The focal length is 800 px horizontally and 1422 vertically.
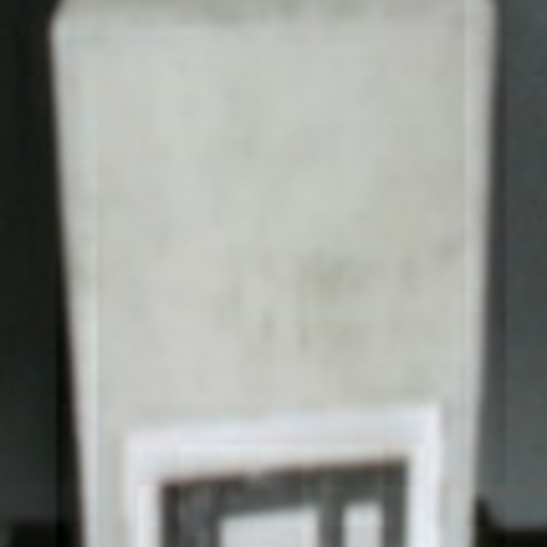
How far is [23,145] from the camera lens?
0.279 feet

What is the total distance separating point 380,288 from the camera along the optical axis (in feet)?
0.20

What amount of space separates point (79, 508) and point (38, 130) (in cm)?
2.7

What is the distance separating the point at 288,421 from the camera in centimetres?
6.1

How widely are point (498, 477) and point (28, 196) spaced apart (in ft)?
0.20

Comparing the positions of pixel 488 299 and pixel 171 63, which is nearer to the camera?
pixel 171 63

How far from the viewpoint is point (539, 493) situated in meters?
0.10

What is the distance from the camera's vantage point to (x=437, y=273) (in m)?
0.06

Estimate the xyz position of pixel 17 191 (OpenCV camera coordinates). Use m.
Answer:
(-0.028, -0.005, 0.086)

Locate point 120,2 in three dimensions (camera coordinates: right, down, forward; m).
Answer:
(-0.011, -0.011, 0.056)

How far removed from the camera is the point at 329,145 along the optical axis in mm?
59

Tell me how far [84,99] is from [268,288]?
1.6 centimetres

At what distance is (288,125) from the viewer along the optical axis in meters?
0.06

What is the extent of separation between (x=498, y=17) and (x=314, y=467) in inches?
1.71

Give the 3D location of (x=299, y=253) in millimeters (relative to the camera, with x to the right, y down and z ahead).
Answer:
(2, -1, 61)

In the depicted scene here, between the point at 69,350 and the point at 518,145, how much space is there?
0.05m

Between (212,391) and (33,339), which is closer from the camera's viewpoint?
(212,391)

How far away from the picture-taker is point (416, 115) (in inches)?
2.35

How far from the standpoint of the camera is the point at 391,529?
62 mm
